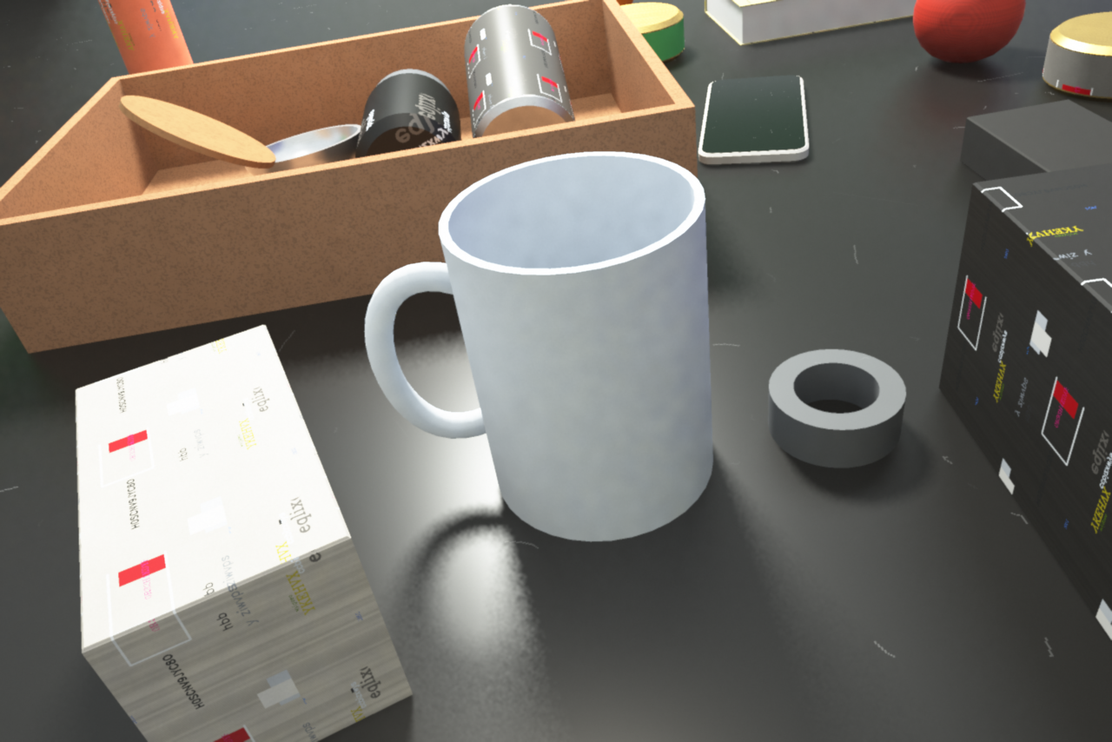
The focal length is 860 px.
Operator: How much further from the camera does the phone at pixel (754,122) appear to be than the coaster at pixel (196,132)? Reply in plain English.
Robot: About 79 mm further away.
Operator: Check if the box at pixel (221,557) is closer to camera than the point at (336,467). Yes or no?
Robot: Yes.
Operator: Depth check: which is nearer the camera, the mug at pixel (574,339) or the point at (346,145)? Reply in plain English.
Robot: the mug at pixel (574,339)
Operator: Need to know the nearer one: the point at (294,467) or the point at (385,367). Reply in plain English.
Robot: The nearer one is the point at (294,467).
